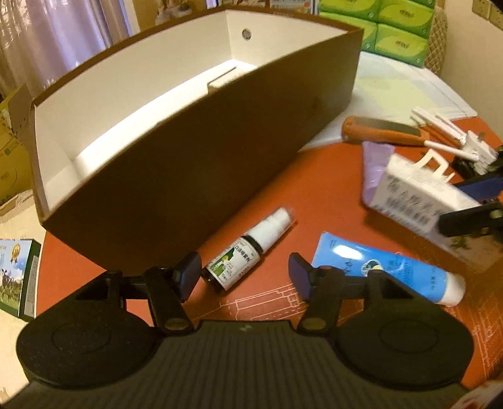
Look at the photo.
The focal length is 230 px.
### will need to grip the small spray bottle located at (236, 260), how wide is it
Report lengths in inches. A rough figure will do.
1

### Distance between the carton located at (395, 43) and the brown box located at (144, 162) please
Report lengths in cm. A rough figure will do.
57

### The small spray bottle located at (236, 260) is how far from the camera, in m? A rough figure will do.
0.16

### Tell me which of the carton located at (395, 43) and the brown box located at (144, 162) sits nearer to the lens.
brown box

